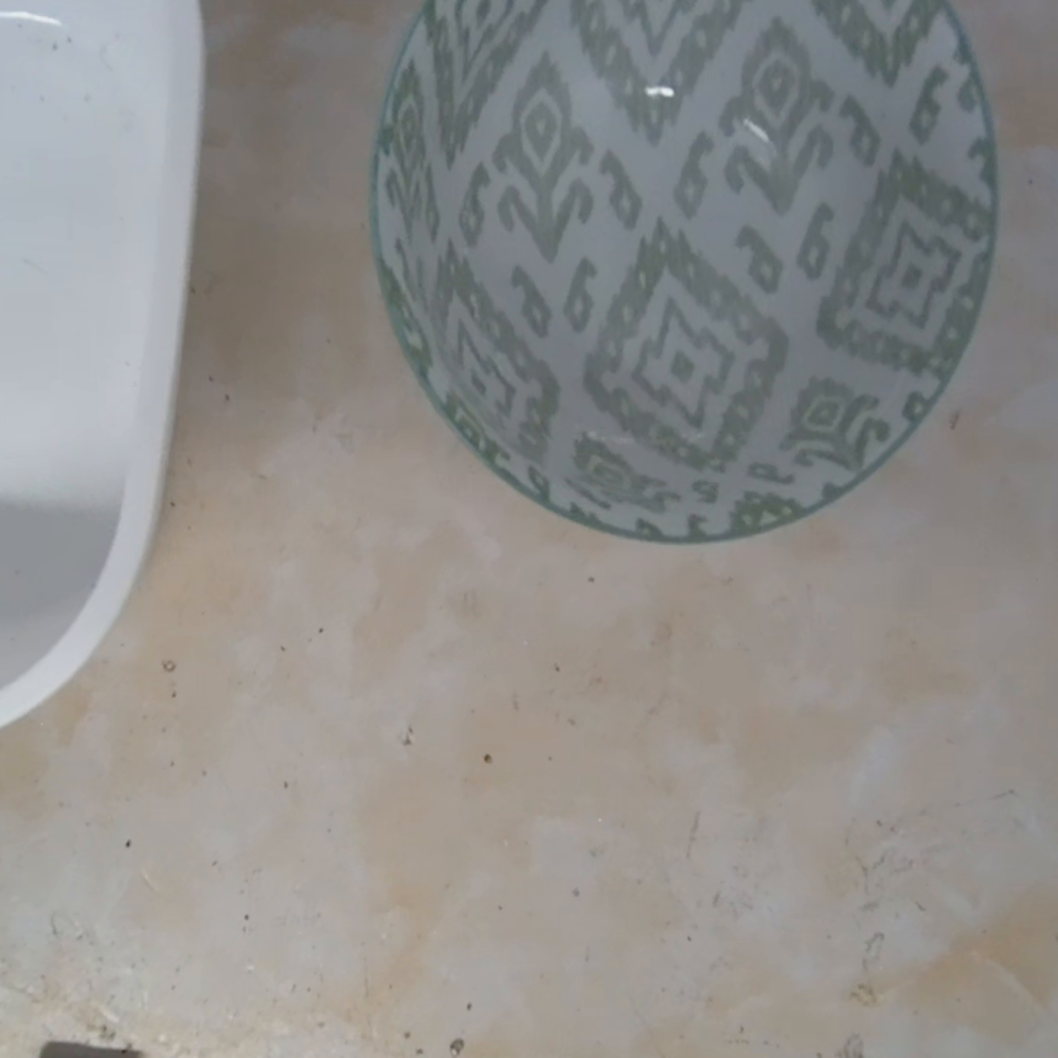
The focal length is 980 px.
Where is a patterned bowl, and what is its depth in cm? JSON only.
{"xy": [687, 177], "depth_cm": 22.5}
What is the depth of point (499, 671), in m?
0.24
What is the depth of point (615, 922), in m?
0.25
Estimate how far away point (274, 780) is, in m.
0.24
